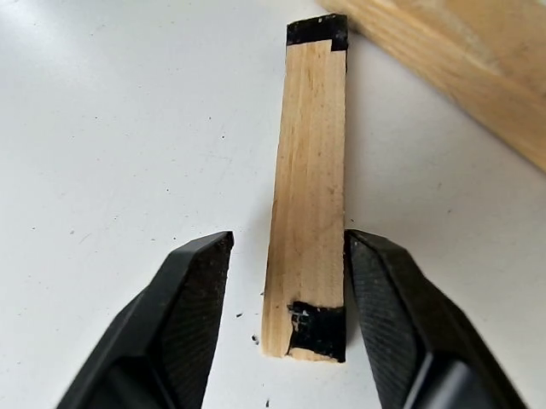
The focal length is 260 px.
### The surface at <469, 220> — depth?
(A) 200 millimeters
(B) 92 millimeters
B

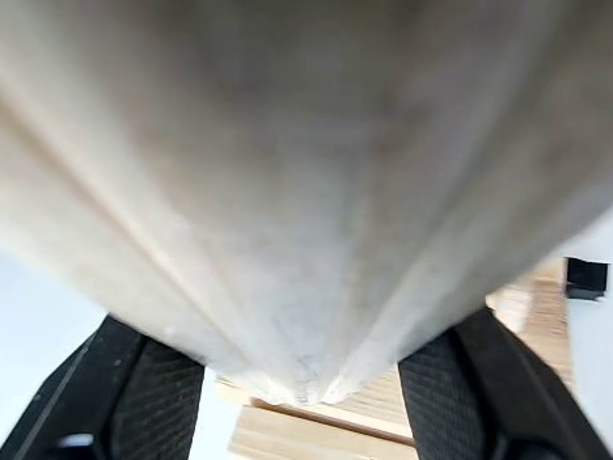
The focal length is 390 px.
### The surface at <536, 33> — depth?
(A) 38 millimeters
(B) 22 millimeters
A

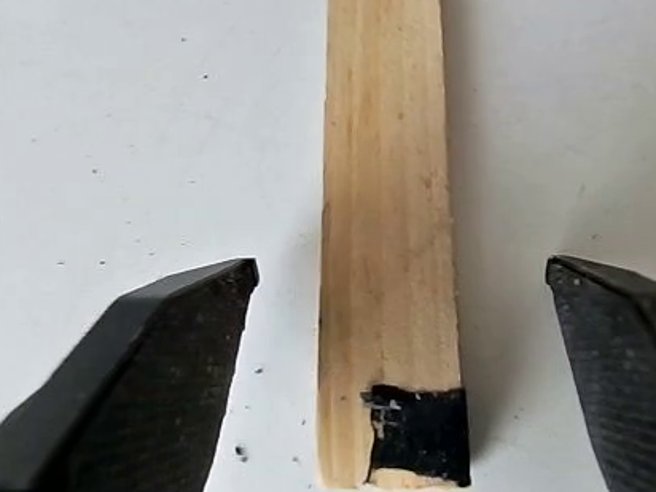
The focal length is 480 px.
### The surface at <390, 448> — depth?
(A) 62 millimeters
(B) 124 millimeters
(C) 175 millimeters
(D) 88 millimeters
D

